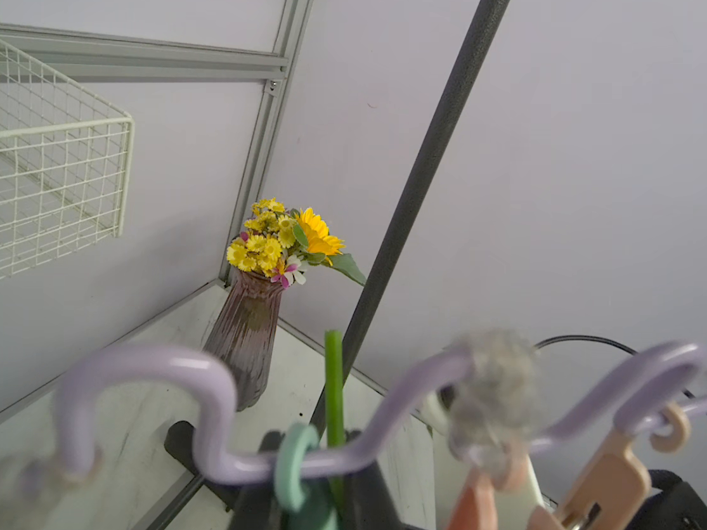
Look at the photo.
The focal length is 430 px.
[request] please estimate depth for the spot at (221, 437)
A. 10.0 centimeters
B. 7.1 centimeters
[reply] B. 7.1 centimeters
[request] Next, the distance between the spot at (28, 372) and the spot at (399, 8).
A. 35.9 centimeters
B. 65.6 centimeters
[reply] B. 65.6 centimeters
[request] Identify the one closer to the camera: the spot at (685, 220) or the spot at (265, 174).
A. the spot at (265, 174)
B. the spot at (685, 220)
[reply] B. the spot at (685, 220)
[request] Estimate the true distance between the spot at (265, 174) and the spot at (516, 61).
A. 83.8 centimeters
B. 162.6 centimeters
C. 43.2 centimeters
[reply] C. 43.2 centimeters
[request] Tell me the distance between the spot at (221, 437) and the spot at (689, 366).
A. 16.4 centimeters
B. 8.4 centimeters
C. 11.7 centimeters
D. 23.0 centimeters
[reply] B. 8.4 centimeters
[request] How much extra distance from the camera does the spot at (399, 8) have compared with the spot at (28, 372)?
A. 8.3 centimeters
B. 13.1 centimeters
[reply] A. 8.3 centimeters
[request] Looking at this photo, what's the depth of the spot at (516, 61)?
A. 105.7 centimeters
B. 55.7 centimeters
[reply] B. 55.7 centimeters
